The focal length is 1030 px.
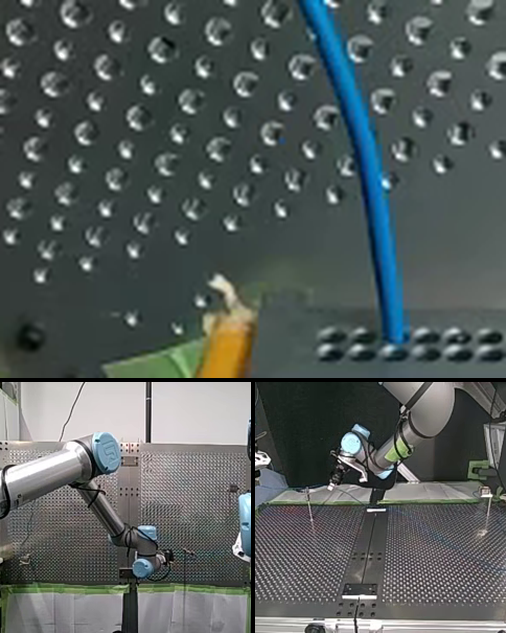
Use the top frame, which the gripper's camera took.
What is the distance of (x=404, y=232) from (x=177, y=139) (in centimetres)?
8.5

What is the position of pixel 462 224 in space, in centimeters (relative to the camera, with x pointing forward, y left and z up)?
(35.9, -7.4, -1.3)

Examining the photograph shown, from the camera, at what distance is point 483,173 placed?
0.345 metres

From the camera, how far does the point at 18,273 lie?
40.7cm

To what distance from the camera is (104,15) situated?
33.4 cm

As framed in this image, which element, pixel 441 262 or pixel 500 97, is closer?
pixel 500 97

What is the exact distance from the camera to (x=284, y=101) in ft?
1.131

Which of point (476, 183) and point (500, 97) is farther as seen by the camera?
point (476, 183)

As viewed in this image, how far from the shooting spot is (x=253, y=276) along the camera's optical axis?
389 mm

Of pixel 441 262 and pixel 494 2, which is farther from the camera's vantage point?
pixel 441 262

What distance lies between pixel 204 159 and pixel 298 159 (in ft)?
0.105

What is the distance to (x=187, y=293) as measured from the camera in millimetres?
399

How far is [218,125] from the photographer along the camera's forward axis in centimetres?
35.2

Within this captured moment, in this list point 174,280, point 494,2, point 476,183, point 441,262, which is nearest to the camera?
point 494,2

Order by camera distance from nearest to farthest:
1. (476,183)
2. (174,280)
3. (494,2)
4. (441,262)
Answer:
(494,2), (476,183), (441,262), (174,280)

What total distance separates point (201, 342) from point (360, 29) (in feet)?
0.502

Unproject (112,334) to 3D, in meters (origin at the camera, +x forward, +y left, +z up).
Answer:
(0.419, 0.054, -0.057)

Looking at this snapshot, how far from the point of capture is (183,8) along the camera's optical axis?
331 mm

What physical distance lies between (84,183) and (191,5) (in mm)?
84

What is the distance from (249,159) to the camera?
1.174 ft

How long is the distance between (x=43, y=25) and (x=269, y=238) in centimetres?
10.6

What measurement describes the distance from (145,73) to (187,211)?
0.187 ft

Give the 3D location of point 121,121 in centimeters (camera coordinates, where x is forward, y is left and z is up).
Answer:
(35.7, 4.3, 2.2)
